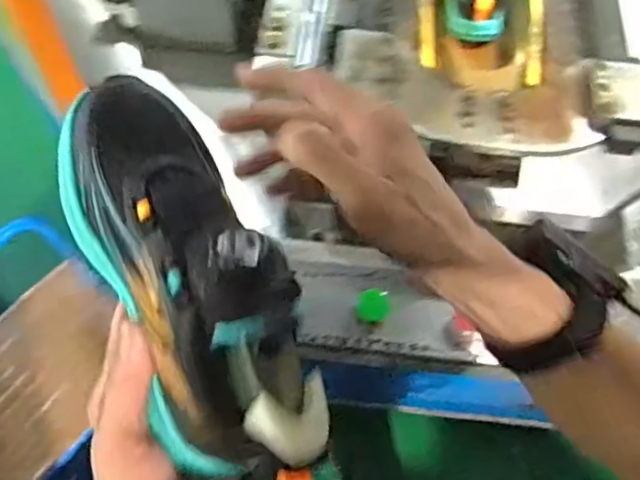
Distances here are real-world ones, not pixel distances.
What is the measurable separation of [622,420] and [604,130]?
1.381 ft

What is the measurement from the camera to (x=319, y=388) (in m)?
0.28

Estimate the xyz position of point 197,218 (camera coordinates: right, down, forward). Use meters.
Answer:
(-0.056, -0.010, 0.284)

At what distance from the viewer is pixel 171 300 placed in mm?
274

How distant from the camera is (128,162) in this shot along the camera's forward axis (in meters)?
0.31

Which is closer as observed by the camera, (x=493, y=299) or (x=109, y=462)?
(x=109, y=462)

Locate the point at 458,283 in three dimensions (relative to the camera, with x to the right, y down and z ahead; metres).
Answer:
(0.075, 0.023, 0.335)

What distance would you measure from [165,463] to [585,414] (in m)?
0.24

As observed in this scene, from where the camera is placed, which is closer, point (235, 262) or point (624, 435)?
point (235, 262)

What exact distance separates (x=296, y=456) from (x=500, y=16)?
2.643 feet

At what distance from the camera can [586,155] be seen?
0.71 meters

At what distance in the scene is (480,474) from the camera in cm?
137.5

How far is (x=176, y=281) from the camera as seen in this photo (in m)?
0.27

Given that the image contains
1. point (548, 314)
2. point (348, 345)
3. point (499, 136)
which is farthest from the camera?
point (348, 345)

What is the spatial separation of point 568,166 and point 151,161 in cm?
55.8

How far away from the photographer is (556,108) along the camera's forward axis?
714mm

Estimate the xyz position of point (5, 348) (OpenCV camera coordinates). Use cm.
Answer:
(-54.2, 18.6, 108.4)

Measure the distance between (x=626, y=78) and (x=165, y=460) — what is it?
25.77 inches

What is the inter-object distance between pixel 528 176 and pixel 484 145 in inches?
3.98

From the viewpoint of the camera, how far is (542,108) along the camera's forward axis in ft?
2.35

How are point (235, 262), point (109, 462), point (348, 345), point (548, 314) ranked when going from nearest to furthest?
point (235, 262)
point (109, 462)
point (548, 314)
point (348, 345)

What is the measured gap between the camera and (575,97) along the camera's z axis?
71.5 centimetres

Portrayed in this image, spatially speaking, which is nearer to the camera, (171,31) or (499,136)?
(499,136)
